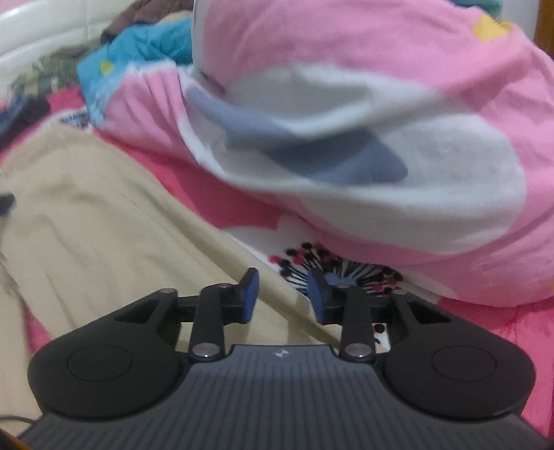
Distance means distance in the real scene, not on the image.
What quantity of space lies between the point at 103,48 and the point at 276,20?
76.2cm

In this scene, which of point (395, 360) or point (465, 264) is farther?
point (465, 264)

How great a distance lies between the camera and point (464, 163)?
0.381 feet

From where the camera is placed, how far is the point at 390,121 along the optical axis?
123 millimetres

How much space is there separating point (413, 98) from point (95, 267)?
0.881 feet

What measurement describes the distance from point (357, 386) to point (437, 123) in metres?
0.135

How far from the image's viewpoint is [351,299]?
0.093 meters

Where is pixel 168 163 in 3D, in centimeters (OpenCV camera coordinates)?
(-13.5, -7.4, 27.9)

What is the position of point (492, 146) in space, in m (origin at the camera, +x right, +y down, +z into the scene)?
(0.127, -0.048, 0.112)

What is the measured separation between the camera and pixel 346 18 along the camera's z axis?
11.9 centimetres

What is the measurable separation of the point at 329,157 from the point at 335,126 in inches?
0.71

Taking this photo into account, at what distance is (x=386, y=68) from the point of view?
11.6 centimetres

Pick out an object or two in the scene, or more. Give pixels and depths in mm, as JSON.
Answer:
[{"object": "flowered sheet", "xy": [346, 270], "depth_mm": 213}, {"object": "trousers", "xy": [87, 215], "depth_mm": 219}]

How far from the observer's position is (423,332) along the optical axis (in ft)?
0.206

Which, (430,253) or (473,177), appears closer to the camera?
(473,177)

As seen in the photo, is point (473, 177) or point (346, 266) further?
point (346, 266)

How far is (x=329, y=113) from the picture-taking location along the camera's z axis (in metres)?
0.131

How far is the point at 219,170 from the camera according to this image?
180 millimetres
